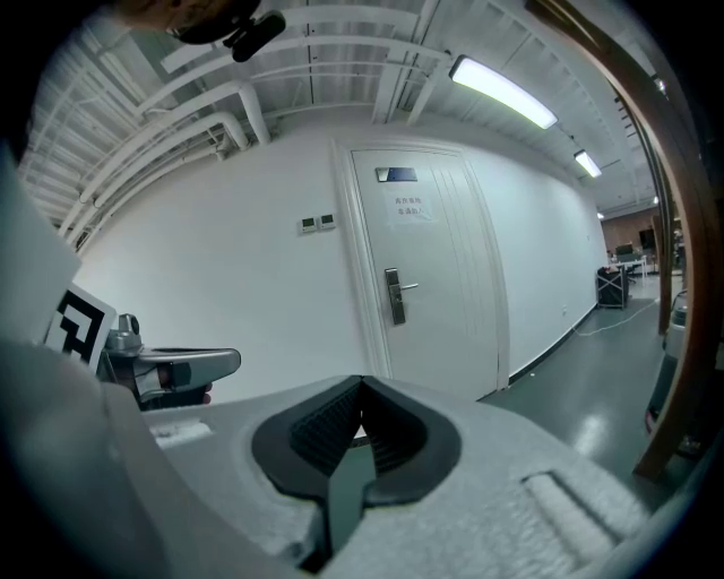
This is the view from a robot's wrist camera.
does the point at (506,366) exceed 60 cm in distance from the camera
yes

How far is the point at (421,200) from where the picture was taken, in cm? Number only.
102.3

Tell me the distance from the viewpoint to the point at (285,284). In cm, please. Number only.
89.6

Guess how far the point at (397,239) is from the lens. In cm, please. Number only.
99.4

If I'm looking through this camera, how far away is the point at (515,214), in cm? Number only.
114.8

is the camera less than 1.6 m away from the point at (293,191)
yes

